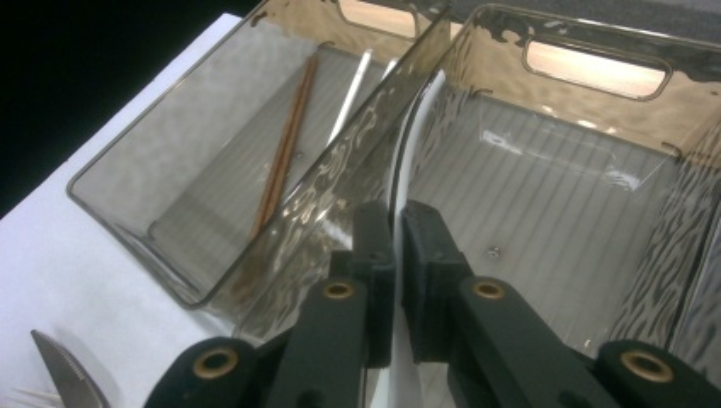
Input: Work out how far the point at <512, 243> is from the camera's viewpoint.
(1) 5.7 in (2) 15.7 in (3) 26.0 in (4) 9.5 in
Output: (4) 9.5 in
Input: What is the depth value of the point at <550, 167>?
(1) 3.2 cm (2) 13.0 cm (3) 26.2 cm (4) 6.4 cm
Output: (3) 26.2 cm
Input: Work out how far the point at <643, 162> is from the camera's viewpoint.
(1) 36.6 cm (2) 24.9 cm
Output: (2) 24.9 cm
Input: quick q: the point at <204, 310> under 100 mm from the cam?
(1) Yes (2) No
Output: (2) No
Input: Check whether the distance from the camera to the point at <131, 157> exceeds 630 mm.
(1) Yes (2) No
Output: (2) No
